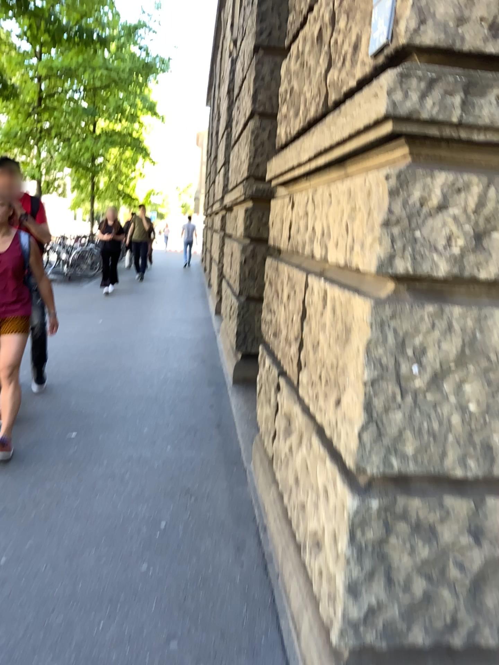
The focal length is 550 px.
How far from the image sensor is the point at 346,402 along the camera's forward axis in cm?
152

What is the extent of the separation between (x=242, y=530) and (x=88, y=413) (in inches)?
72.2

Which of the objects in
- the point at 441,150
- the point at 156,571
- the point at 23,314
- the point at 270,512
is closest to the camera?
the point at 441,150

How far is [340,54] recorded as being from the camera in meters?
1.72

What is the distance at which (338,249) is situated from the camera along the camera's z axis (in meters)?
1.63

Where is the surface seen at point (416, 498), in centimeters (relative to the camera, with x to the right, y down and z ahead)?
(44, 44, 146)

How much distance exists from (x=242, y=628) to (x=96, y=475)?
140 cm

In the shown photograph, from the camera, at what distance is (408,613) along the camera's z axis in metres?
1.51

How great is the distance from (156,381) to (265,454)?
7.52 ft

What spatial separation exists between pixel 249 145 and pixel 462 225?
3801 mm

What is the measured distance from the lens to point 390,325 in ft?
4.45

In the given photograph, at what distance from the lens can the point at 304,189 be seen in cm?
219

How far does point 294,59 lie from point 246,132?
7.89 ft

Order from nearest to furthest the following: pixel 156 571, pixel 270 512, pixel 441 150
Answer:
pixel 441 150
pixel 156 571
pixel 270 512

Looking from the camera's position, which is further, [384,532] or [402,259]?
[384,532]

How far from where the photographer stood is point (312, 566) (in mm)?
1775

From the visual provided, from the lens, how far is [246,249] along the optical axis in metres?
4.98

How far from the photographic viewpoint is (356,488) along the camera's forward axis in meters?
1.48

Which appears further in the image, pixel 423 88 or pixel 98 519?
pixel 98 519

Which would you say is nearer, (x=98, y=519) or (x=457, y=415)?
(x=457, y=415)

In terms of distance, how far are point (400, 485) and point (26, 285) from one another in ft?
9.05

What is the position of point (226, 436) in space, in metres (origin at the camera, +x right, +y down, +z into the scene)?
(-0.17, 0.73, 3.81)

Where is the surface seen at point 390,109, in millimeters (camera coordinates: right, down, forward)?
(309, -492, 1233)
